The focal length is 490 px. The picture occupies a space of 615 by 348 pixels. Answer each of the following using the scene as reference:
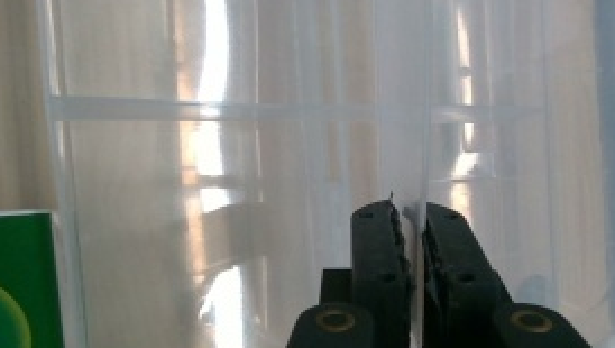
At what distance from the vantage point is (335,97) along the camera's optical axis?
298 millimetres

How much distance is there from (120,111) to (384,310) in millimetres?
221

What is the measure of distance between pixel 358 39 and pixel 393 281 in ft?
0.817

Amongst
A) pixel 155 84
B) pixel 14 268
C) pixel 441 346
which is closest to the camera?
pixel 441 346

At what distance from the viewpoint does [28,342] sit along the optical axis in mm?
178

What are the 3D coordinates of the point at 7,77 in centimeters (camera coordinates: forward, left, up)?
(24.8, 13.9, 4.4)

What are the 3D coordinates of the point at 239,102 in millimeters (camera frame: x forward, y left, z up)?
(284, 37, 40)

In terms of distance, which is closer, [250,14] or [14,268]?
[14,268]

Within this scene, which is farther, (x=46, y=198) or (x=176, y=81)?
(x=176, y=81)

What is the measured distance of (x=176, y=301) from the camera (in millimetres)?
265

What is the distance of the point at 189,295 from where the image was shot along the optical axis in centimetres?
26.8

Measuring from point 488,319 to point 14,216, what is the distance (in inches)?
6.56

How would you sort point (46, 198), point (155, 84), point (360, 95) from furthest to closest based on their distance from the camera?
point (360, 95) → point (155, 84) → point (46, 198)

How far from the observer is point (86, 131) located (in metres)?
0.257

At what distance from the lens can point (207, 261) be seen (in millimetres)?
272

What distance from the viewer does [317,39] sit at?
0.299 meters

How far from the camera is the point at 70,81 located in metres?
0.257

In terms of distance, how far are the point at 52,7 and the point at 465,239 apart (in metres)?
0.244

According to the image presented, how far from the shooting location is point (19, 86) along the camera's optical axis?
0.249m

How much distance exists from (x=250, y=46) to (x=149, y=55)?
54 millimetres

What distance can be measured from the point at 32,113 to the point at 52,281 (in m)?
0.103

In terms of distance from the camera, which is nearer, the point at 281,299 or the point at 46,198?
the point at 46,198

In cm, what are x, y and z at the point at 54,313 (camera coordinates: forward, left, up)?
(18.2, 9.0, -5.0)
